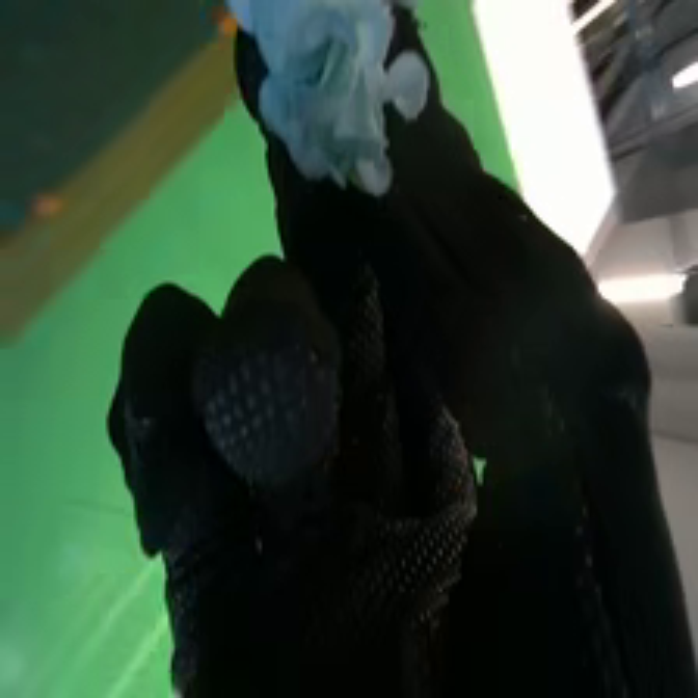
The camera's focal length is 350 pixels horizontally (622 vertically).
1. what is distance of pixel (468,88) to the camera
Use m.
0.984 m
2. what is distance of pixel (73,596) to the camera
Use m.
0.577 m
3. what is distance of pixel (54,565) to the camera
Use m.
0.567 m
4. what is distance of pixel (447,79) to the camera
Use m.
0.951 m
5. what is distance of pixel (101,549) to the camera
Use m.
0.590 m
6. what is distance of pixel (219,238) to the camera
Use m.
0.686 m
